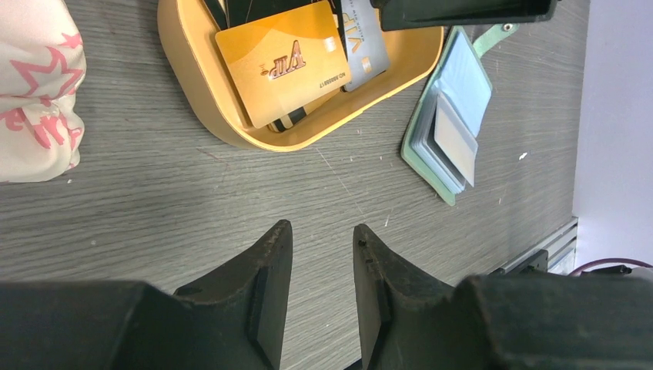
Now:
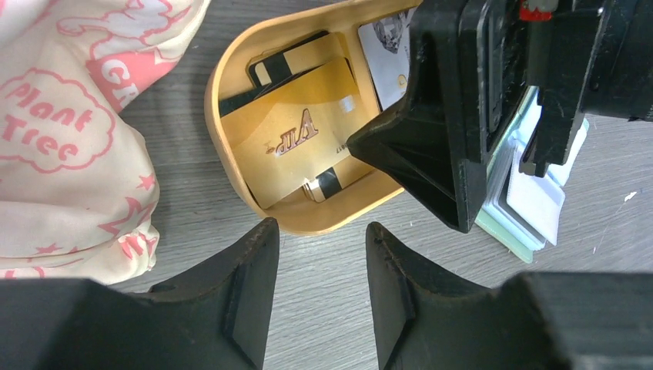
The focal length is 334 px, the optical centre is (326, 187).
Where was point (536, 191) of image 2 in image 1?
[457, 137]
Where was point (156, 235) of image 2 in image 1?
[81, 126]
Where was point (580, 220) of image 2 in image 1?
[489, 173]
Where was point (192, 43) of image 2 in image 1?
out of view
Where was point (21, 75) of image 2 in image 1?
out of view
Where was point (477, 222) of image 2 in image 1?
[408, 162]
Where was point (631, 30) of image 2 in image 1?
out of view
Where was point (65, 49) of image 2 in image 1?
out of view
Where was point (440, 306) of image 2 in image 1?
on the gripper
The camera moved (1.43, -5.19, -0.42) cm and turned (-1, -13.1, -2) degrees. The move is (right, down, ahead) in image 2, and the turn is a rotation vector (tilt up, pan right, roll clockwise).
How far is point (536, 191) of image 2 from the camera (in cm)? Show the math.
Match in image 1: (457, 137)
Lens distortion: small
Corrected for the turn = (457, 137) rotated by (1, 13.1, 2) degrees = (558, 131)
Disparity in y = 131 - 191 = -60 px
Pixels from centre = 131 - 187 = -56 px
Depth = (focal length * move down - pixels from centre * move ahead) / disparity = (334 * (-5.19) - (-56) * (-0.42)) / (-60) = (-1733.46 - 23.52) / (-60) = -1756.98 / (-60) = 29.3 cm
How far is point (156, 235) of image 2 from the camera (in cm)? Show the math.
Match in image 1: (81, 126)
Lens distortion: small
Corrected for the turn = (81, 126) rotated by (1, 13.1, 2) degrees = (185, 122)
Disparity in y = 122 - 235 = -113 px
Pixels from centre = 122 - 187 = -65 px
Depth = (focal length * move down - pixels from centre * move ahead) / disparity = (334 * (-5.19) - (-65) * (-0.42)) / (-113) = (-1733.46 - 27.3) / (-113) = -1760.76 / (-113) = 15.6 cm
